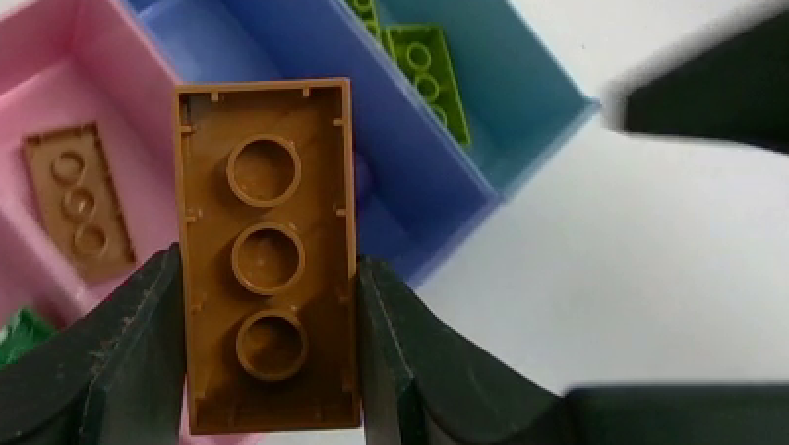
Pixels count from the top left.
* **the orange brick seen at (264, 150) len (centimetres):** 6
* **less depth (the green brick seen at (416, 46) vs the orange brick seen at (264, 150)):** orange brick
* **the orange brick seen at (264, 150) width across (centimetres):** 3
